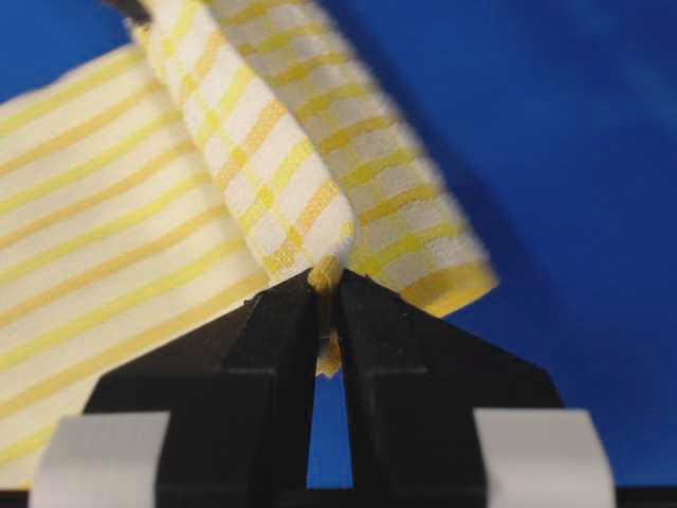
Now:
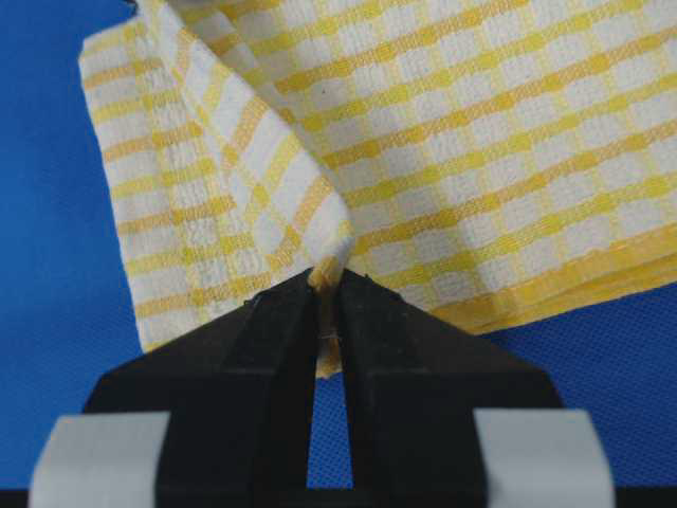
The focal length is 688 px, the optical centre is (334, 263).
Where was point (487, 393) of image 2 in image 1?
on the gripper
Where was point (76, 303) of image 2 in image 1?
out of view
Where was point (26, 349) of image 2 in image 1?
out of view
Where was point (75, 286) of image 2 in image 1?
out of view
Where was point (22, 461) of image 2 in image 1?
out of view
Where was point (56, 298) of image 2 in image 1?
out of view
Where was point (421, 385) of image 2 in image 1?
on the gripper
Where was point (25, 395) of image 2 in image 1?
out of view
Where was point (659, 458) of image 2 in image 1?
out of view
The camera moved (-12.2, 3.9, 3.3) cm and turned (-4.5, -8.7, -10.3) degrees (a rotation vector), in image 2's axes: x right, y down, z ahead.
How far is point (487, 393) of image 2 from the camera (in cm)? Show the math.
Same point in image 1: it moves with the camera, so can't triangulate
Estimated depth: about 8.2 cm
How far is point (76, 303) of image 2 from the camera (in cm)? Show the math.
Same point in image 1: out of view, so can't triangulate
Estimated depth: about 22.8 cm
